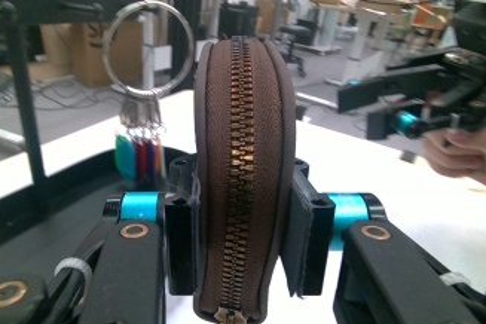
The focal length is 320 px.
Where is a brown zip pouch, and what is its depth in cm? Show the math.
Pixel: (243, 171)
Endpoints: (202, 195), (289, 196)
Span in pixels = sqrt((289 - 202)^2 + (196 - 195)^2) = 87 px
Physical span: about 2.3 cm
Distance from the camera = focal length * physical span / span in pixels = 320 * 2.3 / 87 = 8.5 cm
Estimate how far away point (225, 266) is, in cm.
9.1
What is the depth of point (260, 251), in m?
0.089
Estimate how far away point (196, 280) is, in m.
0.089
